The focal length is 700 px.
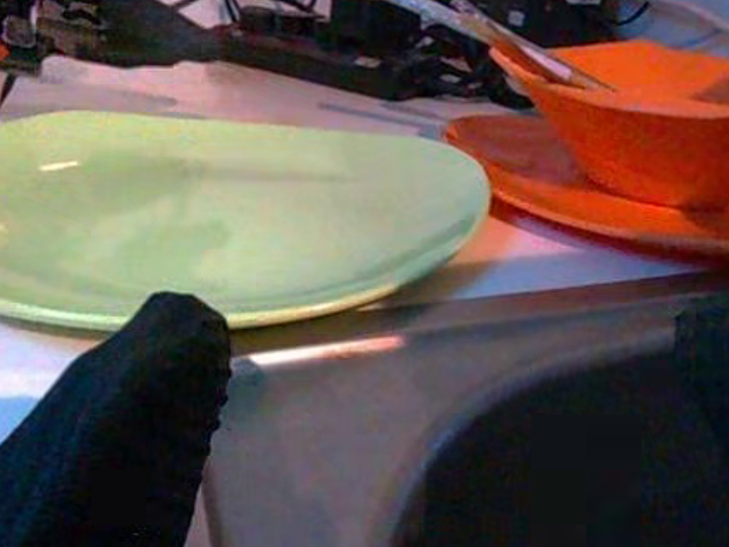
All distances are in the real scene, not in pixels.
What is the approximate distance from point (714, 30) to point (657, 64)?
0.183 meters

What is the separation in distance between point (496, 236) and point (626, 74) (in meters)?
0.195

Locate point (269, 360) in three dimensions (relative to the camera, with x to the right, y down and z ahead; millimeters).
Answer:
(-27, 25, 203)

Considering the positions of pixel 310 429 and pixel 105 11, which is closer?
pixel 310 429

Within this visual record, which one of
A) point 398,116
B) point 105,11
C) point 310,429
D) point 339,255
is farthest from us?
point 398,116

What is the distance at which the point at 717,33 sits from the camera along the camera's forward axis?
0.549m

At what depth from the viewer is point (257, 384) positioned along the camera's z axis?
19.3 centimetres

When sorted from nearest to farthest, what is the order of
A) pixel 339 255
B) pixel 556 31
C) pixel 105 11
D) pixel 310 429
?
1. pixel 310 429
2. pixel 339 255
3. pixel 105 11
4. pixel 556 31

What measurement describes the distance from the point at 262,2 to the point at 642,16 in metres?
0.404

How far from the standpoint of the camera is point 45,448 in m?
0.067

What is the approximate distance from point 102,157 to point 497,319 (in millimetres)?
212

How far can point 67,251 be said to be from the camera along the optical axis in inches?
9.71

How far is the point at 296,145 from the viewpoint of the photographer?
373 mm

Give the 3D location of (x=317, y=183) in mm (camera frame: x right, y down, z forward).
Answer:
(-22, -43, 329)

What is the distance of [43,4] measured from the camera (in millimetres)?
367

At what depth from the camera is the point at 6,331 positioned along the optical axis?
0.212 m

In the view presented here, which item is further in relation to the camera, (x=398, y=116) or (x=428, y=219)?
(x=398, y=116)

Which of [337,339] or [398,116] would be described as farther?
[398,116]

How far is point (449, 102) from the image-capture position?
1.838 ft

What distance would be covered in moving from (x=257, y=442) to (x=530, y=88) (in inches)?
9.08

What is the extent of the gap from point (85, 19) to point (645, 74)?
1.078 ft

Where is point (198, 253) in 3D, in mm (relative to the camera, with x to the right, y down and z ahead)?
(-58, -7, 250)

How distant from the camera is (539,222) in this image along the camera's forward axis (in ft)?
1.033
